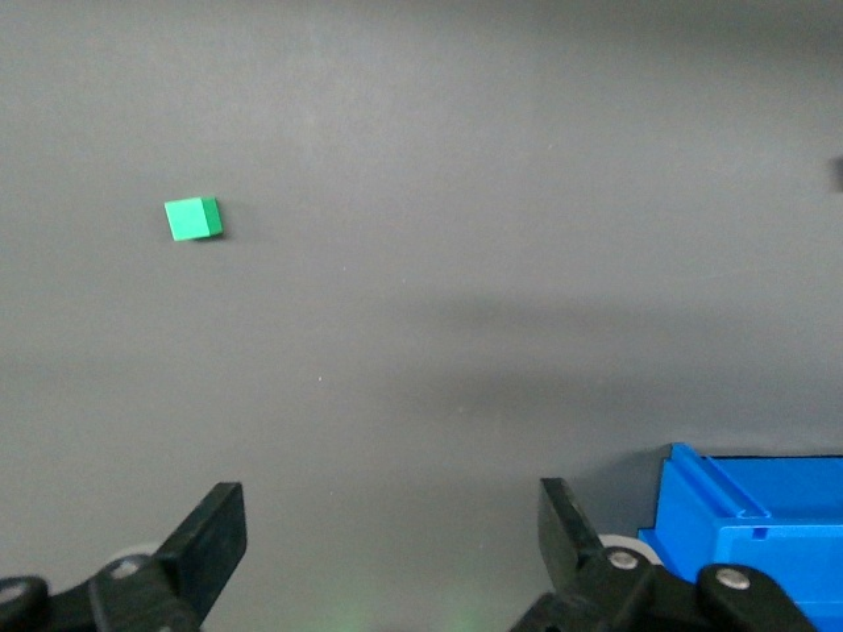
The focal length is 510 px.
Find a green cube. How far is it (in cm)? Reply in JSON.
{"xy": [194, 217], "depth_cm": 48.6}
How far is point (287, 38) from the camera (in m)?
0.476
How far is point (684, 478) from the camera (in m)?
0.537
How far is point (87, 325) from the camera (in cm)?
54.6
